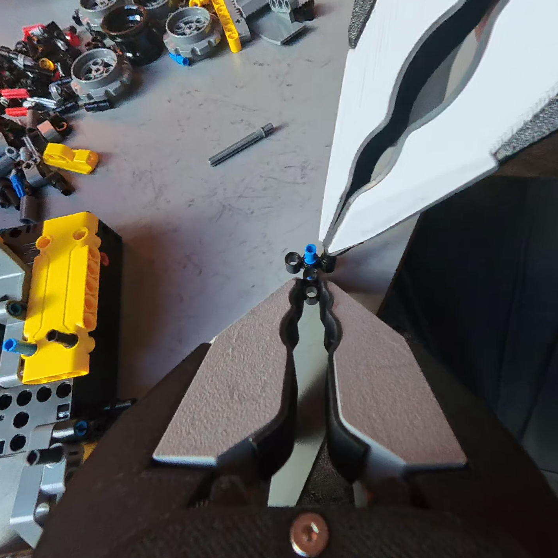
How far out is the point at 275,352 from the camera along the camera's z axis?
0.09 meters

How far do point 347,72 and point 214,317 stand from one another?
113 millimetres

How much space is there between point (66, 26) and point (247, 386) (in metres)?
0.34

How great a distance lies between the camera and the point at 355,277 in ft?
0.50

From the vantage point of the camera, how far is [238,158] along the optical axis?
20.0 centimetres

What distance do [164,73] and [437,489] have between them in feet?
0.92

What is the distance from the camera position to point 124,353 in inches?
6.26

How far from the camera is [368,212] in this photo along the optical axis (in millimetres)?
112

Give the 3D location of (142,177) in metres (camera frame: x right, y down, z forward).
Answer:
(-0.079, -0.058, 0.206)

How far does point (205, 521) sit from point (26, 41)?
342 mm

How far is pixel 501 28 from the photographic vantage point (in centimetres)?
8.1

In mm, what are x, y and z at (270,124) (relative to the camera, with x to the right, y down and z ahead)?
(-3, -88, 199)

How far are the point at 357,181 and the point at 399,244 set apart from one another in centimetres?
5.4

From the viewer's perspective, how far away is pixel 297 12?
0.24 m

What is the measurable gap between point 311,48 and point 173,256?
168 mm

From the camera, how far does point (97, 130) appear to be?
230 millimetres

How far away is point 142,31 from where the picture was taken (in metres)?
0.24

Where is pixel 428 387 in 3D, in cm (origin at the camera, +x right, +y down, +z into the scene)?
(3.8, 2.8, 7.4)
